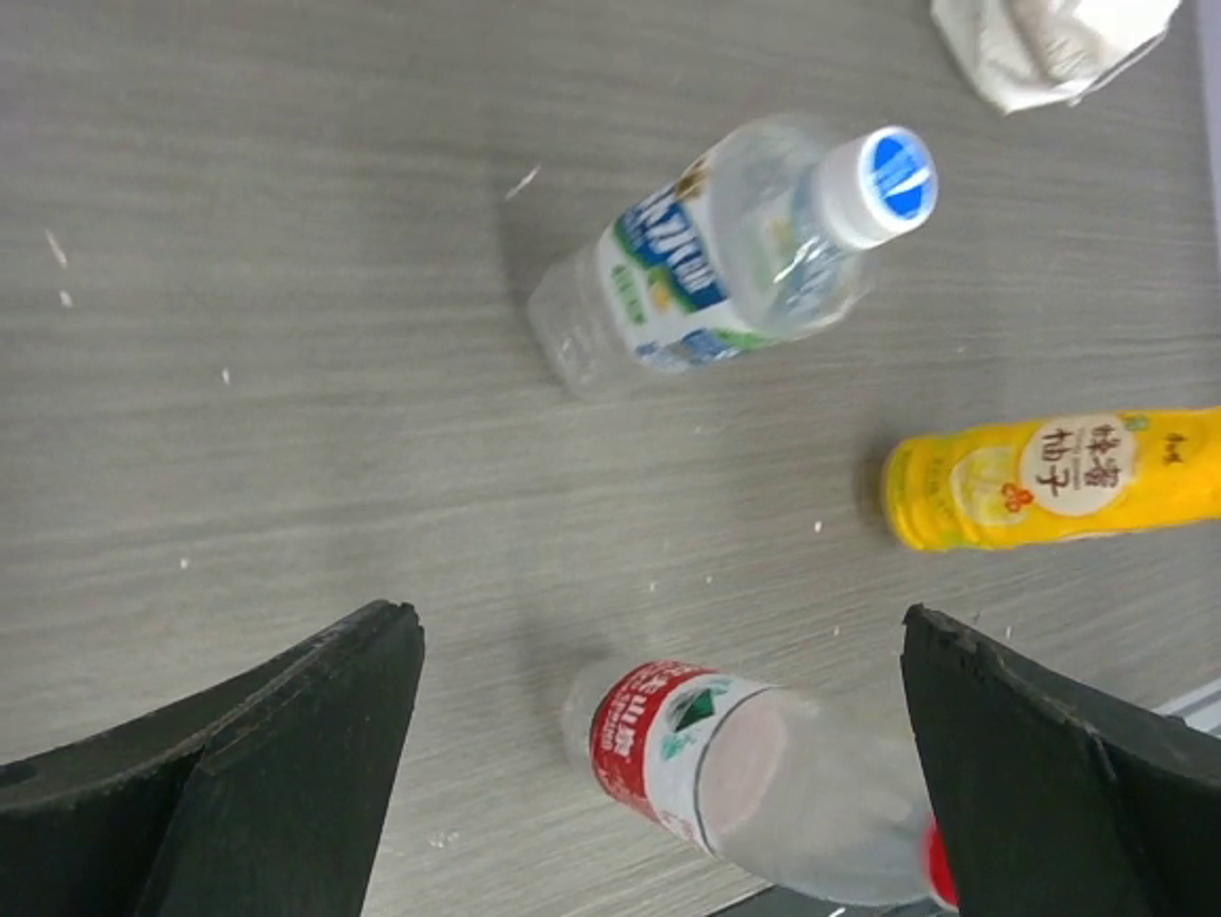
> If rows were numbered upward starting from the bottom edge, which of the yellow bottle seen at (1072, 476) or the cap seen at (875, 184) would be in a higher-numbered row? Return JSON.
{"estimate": "the cap"}
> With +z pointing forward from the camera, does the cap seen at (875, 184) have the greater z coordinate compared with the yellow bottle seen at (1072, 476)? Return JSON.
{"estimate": "no"}
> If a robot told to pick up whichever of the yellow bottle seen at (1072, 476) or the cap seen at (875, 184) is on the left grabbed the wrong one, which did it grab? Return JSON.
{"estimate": "the yellow bottle"}
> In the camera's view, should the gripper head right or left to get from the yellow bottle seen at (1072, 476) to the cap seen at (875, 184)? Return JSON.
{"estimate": "left"}
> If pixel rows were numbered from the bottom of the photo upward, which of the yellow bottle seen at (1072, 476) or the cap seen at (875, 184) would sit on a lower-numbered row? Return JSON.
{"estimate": "the yellow bottle"}
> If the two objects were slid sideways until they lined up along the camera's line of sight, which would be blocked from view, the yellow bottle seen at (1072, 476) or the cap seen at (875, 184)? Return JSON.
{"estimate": "the yellow bottle"}
